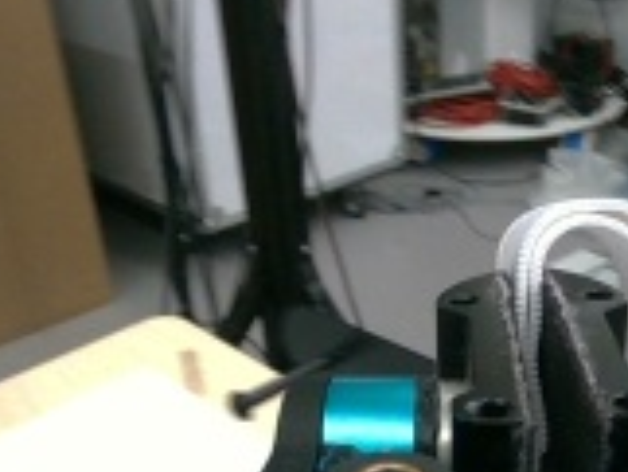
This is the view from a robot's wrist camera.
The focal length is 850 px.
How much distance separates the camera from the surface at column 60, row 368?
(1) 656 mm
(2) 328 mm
1
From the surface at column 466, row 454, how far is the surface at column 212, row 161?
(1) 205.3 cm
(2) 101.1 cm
1
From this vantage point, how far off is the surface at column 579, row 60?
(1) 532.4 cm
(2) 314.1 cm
2
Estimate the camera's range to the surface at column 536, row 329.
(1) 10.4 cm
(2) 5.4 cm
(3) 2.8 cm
1
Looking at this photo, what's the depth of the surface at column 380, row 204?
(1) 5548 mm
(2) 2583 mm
2
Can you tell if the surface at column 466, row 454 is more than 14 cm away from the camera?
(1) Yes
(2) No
2
